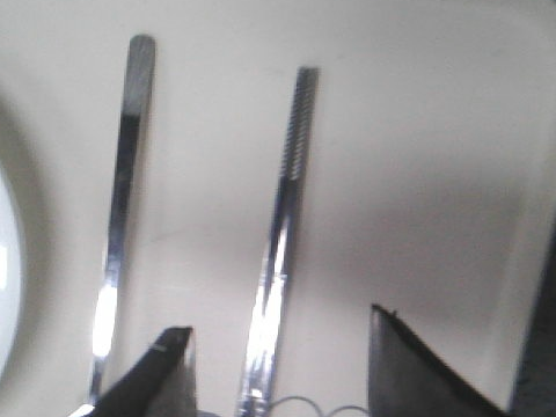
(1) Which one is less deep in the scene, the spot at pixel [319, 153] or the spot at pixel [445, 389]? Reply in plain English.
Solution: Going with the spot at pixel [445, 389].
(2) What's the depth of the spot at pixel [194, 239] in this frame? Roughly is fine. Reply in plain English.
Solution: About 0.22 m.
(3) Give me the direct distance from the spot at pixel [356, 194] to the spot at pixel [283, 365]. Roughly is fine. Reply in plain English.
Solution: About 0.07 m, straight-line.
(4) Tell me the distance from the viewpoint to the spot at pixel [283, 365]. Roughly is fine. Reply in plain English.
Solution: That's 0.22 m.
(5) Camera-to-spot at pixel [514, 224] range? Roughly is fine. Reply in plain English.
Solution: It's about 0.21 m away.
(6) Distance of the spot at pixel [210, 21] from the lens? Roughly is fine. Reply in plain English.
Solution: 0.21 m from the camera.
